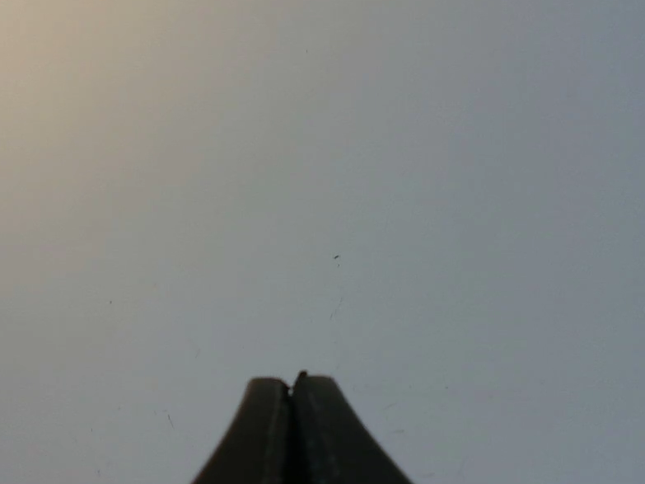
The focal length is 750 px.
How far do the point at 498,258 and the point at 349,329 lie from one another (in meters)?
0.07

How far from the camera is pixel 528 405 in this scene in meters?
0.32

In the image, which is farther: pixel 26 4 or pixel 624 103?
pixel 26 4

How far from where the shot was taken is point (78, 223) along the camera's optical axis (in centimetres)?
37.2

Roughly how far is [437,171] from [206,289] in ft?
0.40

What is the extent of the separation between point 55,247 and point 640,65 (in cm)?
28.0

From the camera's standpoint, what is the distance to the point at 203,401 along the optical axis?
1.188 feet

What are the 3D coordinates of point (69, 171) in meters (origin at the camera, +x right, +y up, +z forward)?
(-0.128, 0.036, 0.371)

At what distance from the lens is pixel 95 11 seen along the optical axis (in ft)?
1.17

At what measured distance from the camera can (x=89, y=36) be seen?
0.36 meters

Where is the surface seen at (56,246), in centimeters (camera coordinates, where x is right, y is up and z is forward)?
(-13.7, -0.3, 37.8)

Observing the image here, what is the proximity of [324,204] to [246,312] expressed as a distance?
6.5 cm

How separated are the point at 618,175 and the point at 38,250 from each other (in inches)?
10.87

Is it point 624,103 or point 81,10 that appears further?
point 81,10

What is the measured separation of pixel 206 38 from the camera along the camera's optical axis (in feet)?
1.12

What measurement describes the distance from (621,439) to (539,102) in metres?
0.14

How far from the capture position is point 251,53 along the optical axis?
1.105 ft

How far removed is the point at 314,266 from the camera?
0.34m

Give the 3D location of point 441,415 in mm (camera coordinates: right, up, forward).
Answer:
(51, -75, 329)

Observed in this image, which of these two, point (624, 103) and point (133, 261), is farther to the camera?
point (133, 261)

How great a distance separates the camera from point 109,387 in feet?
1.24
